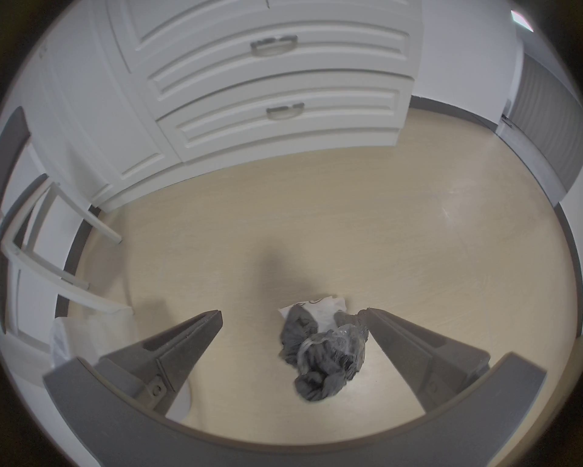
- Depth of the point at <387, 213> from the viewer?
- 0.350 m.
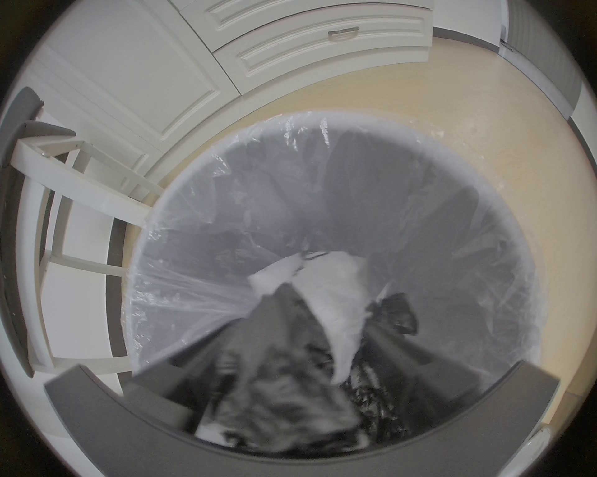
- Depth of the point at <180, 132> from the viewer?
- 0.463 m.
